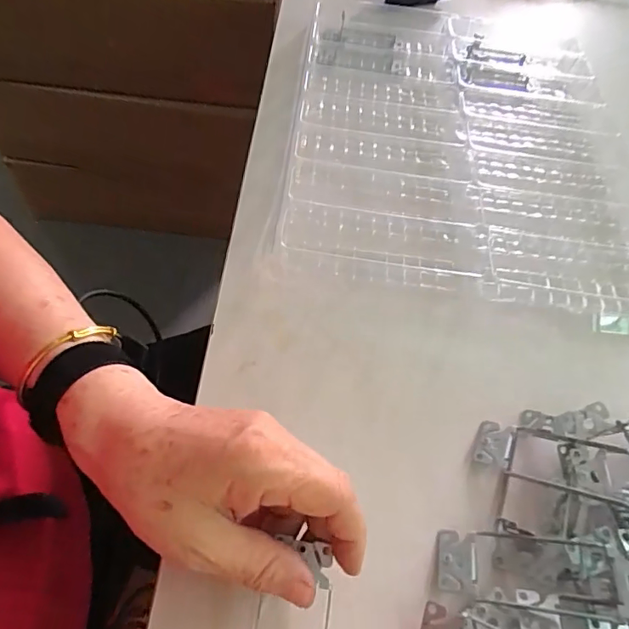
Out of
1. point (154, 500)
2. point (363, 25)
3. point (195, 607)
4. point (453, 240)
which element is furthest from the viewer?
point (363, 25)

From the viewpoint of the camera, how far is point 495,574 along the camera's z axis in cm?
30.1

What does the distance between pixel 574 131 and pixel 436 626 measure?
47.1 cm

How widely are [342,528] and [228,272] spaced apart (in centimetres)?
21.6

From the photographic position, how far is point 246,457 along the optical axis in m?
0.228

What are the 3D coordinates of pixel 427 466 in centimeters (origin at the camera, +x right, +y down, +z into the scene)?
(7.4, 9.9, 33.4)

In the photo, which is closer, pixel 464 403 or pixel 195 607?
pixel 195 607

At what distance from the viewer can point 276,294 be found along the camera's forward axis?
38.2 cm

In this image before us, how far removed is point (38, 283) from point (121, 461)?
0.139 metres

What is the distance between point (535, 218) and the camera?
46.1 cm

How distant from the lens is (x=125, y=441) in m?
0.238

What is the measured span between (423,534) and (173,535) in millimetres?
156

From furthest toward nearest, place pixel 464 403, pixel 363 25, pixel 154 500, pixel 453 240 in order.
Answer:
pixel 363 25, pixel 453 240, pixel 464 403, pixel 154 500

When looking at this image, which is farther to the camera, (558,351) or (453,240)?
(453,240)

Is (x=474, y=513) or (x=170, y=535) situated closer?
(x=170, y=535)

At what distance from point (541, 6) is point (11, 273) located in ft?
2.673

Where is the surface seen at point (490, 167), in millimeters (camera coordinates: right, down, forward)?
(174, -148, 479)

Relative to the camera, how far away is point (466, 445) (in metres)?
0.340

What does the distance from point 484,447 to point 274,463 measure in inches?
6.60

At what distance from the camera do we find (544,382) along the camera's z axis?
368 millimetres

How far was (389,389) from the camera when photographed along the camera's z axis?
36.2cm

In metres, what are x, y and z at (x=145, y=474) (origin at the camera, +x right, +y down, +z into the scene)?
(-0.079, 0.074, 0.230)

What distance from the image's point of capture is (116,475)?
233 mm
